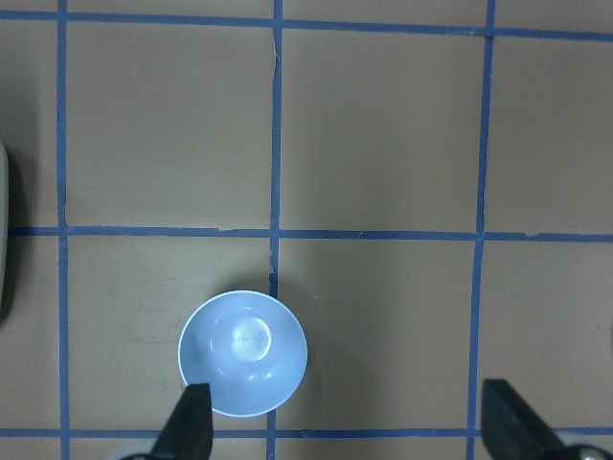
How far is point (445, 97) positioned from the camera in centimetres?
51.4

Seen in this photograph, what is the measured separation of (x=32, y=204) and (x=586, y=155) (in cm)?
64.5

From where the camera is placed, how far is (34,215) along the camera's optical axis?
49.9cm

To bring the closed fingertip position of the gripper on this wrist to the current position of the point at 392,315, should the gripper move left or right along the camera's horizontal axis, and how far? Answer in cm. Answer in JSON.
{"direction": "right", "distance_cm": 8.5}

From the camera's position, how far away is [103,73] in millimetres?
497

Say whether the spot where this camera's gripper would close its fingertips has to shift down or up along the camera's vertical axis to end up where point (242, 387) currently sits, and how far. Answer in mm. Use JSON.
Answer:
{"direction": "down", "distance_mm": 114}

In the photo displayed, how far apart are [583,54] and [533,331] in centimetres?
33.0

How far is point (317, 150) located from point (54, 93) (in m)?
0.30

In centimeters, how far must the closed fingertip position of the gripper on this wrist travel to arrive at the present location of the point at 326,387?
39.2

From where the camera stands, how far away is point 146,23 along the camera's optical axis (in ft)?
1.62

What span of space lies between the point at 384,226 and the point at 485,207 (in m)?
0.12

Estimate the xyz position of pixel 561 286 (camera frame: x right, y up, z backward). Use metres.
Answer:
(0.300, -0.068, -0.528)

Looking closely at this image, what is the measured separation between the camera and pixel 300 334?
470mm

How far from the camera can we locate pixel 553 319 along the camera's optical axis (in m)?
0.53

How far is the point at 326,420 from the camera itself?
20.68 inches

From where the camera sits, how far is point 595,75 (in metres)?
0.52

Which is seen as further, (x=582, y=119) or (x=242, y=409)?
(x=582, y=119)

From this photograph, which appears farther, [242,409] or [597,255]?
[597,255]

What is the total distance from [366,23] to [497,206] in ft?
0.85

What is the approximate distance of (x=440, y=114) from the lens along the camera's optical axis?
1.692 ft

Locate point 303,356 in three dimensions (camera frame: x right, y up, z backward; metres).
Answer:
(-0.008, -0.134, -0.470)

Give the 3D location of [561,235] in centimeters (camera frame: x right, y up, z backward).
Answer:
(29.4, -0.7, -51.9)

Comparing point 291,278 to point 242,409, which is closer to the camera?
point 242,409

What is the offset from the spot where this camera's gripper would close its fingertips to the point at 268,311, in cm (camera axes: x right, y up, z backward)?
(-5.8, -3.2, -32.3)

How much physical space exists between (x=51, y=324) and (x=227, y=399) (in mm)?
223
